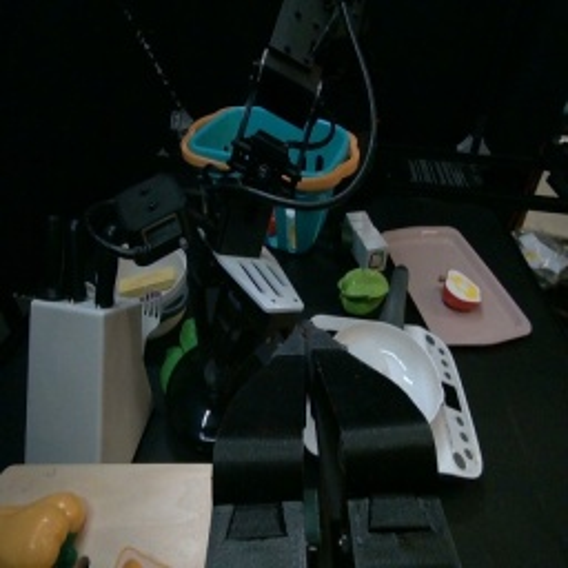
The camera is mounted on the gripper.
Quick sanity check: the point at (67, 449) more than 77 centimeters out from the camera? Yes or no? no
Quick sanity check: the point at (38, 349) more than 80 centimeters out from the camera? Yes or no? no
Quick sanity check: the point at (34, 402) more than 20 centimeters out from the camera? Yes or no? yes
Quick sanity check: the point at (45, 356) more than 70 centimeters out from the camera? Yes or no? no
Quick sanity check: the point at (382, 351) more than 20 centimeters out from the camera? Yes or no? yes
